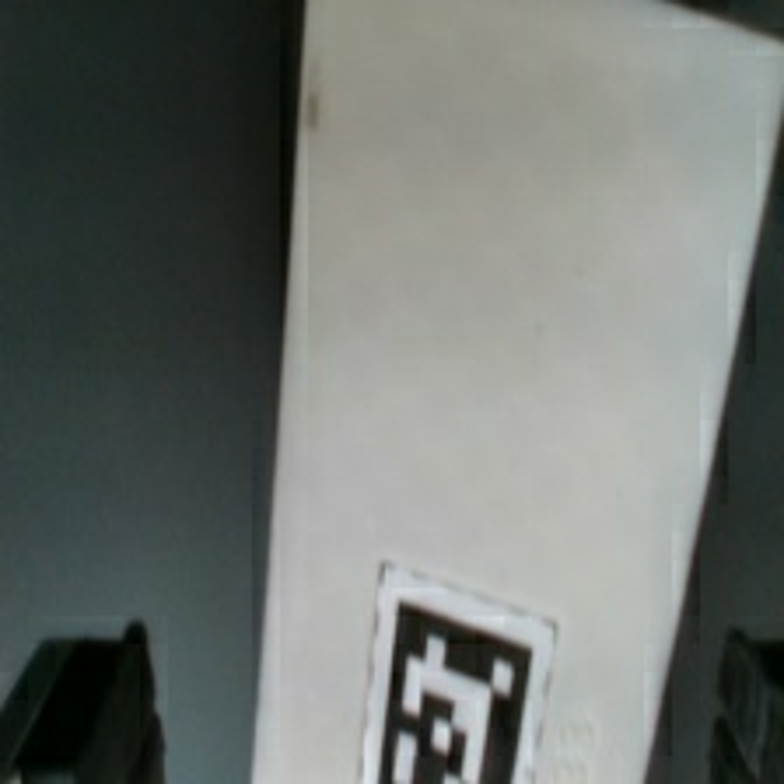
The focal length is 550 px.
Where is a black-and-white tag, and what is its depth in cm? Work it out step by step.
Location: (460, 687)
Edges: (371, 674), (545, 691)
Span in pixels = √((545 - 371)² + (691 - 674)²) = 175 px
Real span ≈ 2.6 cm
Distance = focal length × real span / span in pixels = 550 × 2.6 / 175 = 8.2 cm
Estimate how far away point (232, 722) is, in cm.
12.3
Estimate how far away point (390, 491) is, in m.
0.080
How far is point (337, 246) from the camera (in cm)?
7.5
